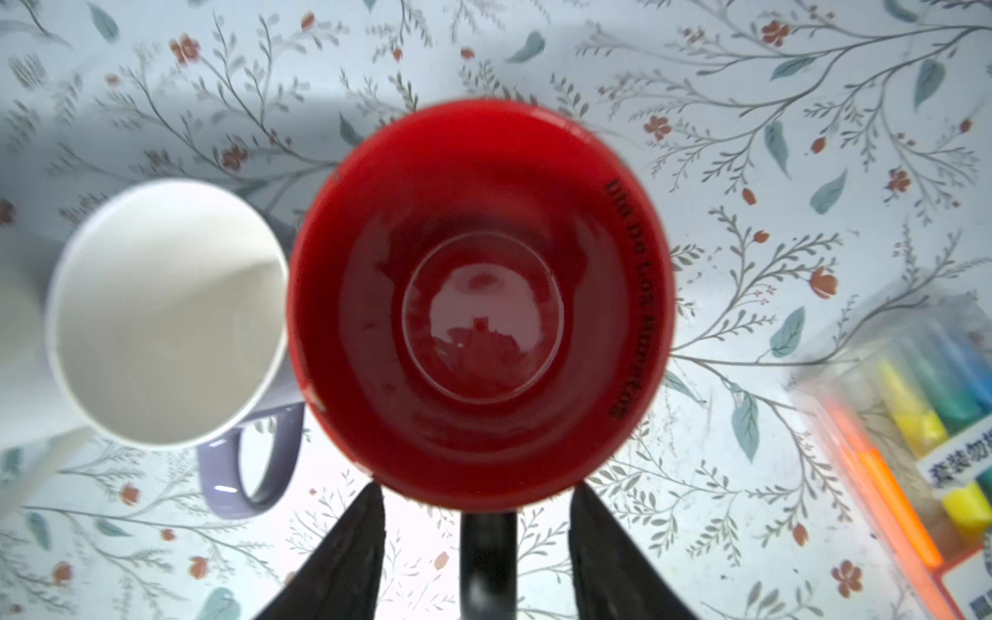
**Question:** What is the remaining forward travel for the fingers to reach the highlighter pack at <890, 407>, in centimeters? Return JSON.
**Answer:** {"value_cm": 7.5}

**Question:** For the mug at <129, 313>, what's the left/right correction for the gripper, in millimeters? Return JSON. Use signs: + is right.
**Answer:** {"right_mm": -141}

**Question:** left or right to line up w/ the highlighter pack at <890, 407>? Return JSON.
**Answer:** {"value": "right"}

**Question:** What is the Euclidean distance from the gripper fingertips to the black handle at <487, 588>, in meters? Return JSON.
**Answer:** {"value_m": 0.024}

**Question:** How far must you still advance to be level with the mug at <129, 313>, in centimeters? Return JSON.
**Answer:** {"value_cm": 6.5}

